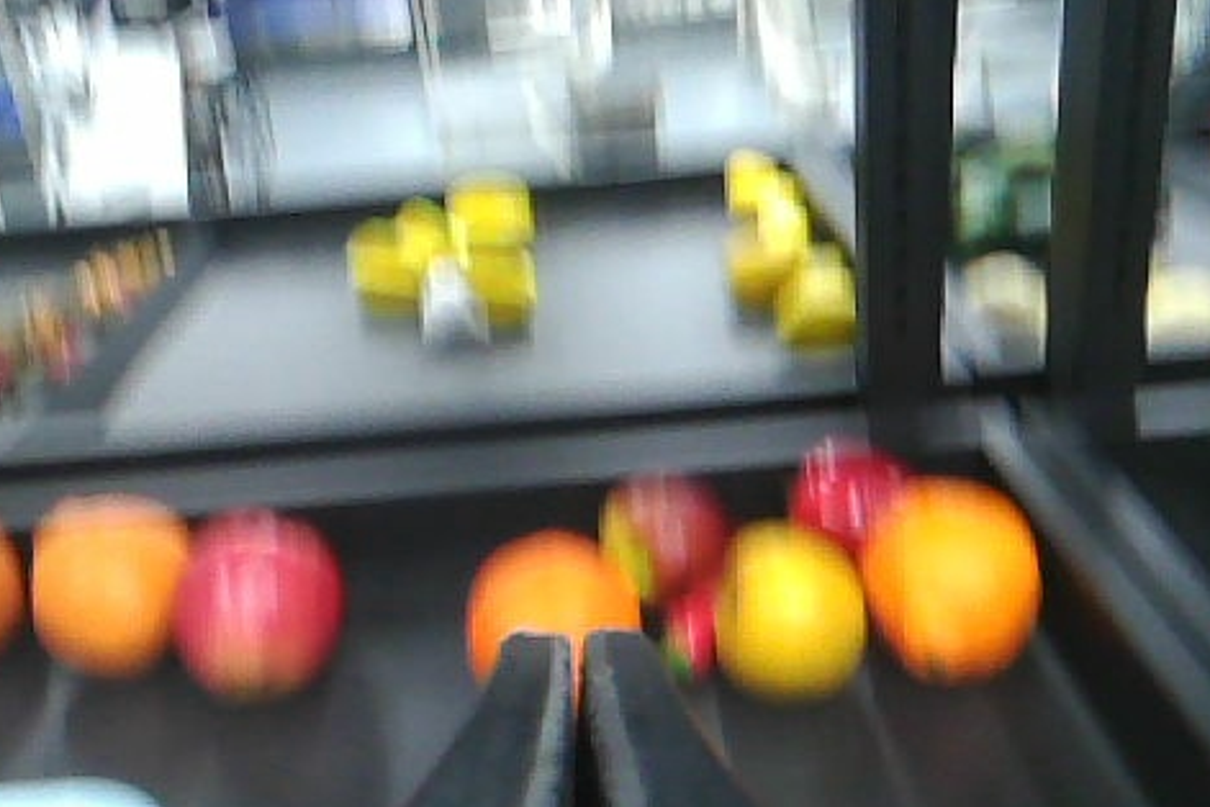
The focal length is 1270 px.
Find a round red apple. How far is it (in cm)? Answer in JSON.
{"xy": [260, 594], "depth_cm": 70.8}
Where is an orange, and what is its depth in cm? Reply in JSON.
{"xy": [111, 551], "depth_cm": 75.2}
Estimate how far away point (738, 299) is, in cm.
128.2
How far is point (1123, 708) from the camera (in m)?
0.628
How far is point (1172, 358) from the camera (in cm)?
90.6
